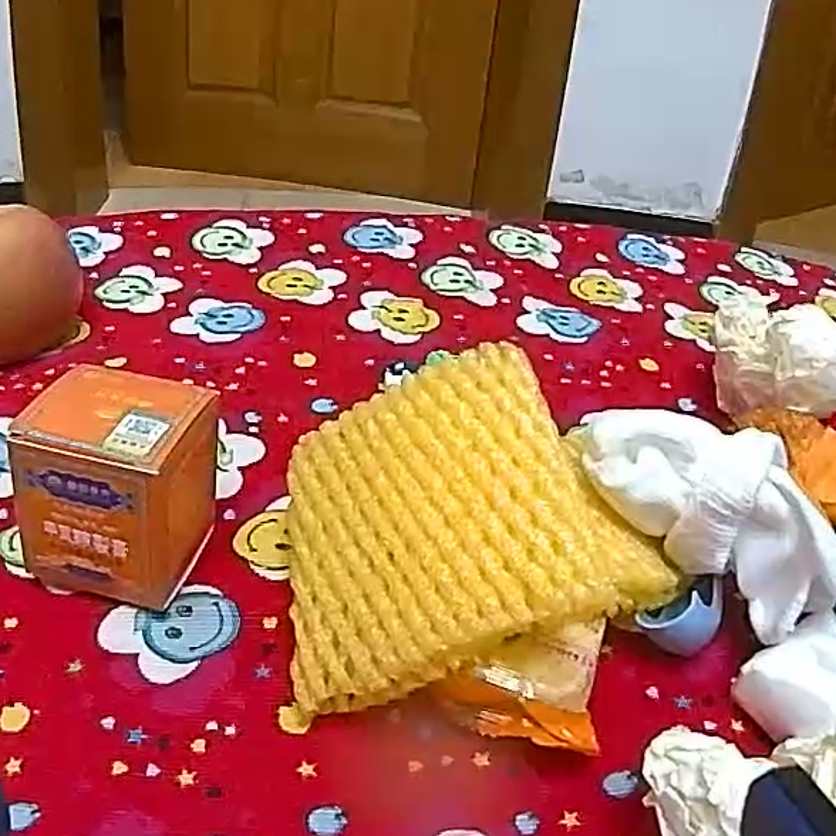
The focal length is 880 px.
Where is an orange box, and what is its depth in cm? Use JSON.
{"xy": [110, 454], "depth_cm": 20.6}
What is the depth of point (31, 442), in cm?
20.8
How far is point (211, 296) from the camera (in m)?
0.368
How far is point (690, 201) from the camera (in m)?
1.535
